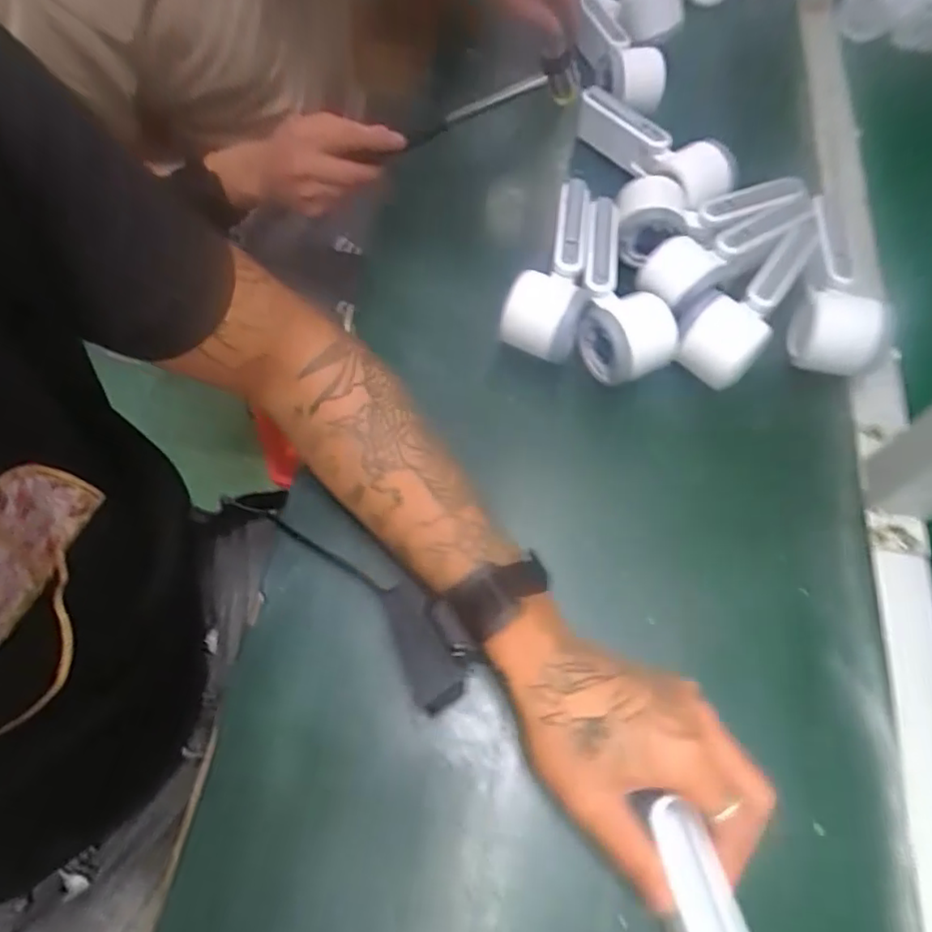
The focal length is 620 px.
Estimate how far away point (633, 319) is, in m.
0.454
